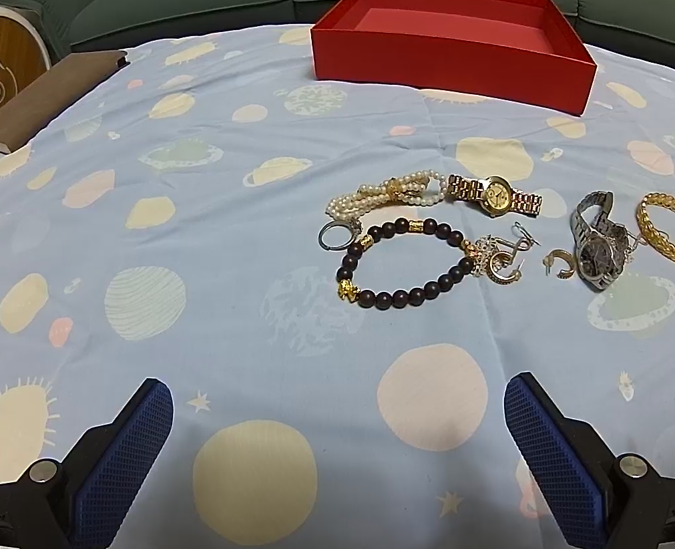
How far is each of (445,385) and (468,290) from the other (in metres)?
0.05

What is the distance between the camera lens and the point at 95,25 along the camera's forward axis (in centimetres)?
88.0

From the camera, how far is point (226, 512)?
0.14 metres

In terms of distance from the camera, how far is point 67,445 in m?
0.15

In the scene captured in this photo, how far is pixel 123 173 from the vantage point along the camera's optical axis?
0.921ft

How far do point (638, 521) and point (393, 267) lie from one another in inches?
6.68

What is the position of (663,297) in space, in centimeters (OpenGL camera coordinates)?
(18.5, -1.4, -18.1)

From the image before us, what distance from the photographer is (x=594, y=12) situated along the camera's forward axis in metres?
0.71

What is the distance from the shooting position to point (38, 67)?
2.843ft

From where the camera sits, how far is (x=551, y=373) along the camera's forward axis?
165 mm

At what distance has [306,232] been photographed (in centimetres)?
22.7

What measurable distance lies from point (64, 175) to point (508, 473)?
37.4cm

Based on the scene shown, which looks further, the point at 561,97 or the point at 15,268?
the point at 561,97

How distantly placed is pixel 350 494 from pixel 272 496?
0.100ft

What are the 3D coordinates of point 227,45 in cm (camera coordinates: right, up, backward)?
(-13.2, 27.2, -42.7)

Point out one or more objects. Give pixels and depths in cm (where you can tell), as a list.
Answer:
- silver watch (597, 246): 18.7 cm
- pearl bracelet (384, 198)
- gold cuff (670, 230): 20.8 cm
- empty red tray (450, 49): 28.6 cm
- brown notebook (46, 99): 38.4 cm
- gold watch (497, 194): 22.5 cm

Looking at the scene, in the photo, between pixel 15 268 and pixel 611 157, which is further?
pixel 611 157

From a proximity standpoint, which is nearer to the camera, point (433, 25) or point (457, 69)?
point (457, 69)
